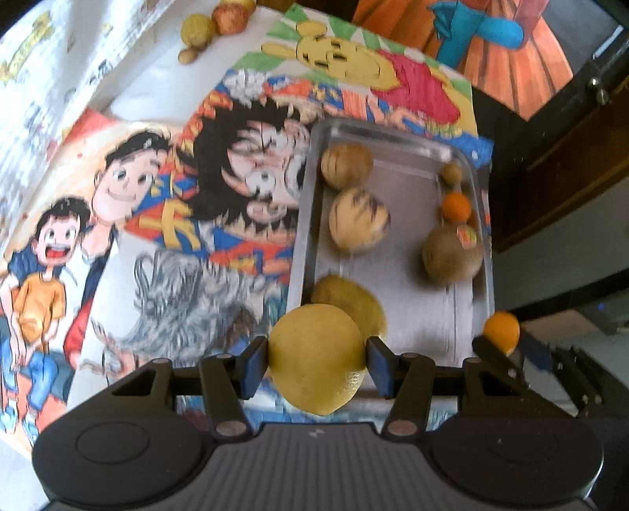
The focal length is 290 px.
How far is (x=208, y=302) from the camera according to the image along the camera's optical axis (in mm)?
222

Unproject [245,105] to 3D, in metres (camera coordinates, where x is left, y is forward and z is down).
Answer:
(0.085, 0.296, -0.197)

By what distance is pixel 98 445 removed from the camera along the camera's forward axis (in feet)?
0.14

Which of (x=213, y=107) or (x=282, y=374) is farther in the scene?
(x=213, y=107)

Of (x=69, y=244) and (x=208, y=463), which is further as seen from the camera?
(x=69, y=244)

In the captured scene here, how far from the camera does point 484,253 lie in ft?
0.91

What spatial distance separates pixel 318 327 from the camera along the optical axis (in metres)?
0.13

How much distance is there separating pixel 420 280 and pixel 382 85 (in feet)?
0.98

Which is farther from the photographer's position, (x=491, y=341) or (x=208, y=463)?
(x=491, y=341)

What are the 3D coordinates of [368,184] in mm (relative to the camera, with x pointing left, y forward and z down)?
(-53, 293, -93)

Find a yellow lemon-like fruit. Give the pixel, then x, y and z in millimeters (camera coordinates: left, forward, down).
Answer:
(319, 363), at (-1, 129, 41)

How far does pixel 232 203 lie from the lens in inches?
10.09

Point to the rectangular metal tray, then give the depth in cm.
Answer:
(393, 135), 31.0 cm

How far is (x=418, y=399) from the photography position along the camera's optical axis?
72mm

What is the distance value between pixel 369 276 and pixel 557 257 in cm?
71.0

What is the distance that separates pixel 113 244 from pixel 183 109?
0.603 feet

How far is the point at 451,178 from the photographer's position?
30.0cm

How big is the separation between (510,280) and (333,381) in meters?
0.91

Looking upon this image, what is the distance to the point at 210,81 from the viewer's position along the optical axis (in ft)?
0.99
